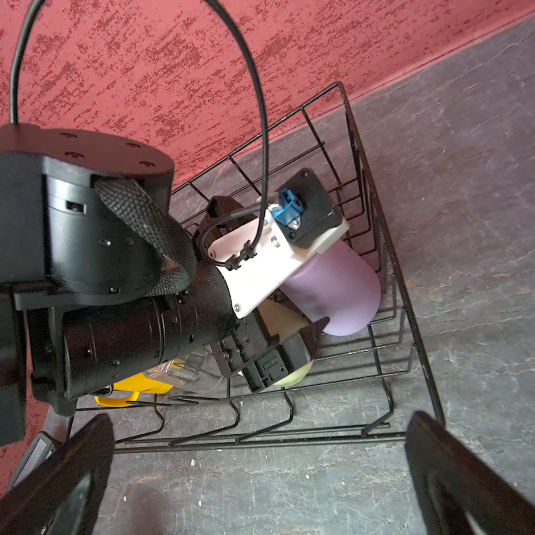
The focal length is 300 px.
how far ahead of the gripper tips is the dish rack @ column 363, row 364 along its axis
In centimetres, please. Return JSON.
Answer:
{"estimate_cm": 18.6}
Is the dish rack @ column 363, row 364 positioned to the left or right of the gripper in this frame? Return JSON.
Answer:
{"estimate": "right"}
